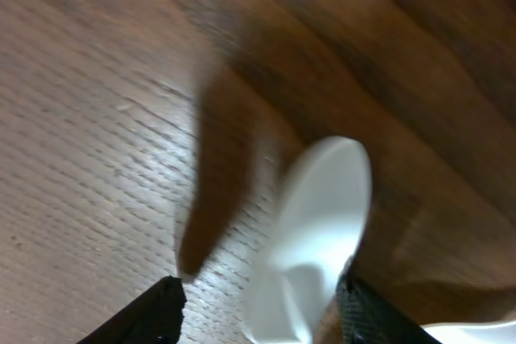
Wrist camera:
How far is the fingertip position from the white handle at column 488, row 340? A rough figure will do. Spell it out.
seventy-four millimetres
